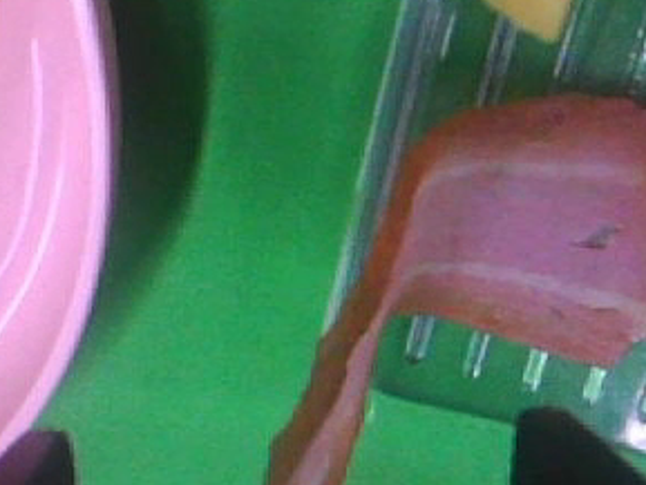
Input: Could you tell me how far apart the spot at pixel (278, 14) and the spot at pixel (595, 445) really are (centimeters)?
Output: approx. 10.4 centimeters
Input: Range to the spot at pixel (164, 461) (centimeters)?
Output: approx. 22.9 centimeters
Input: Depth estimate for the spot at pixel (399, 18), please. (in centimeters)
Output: approx. 18.7 centimeters
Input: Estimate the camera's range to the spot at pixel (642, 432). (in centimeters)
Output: approx. 21.3 centimeters
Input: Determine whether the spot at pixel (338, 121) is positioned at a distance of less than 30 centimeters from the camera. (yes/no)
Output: yes
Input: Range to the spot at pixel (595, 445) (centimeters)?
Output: approx. 11.1 centimeters
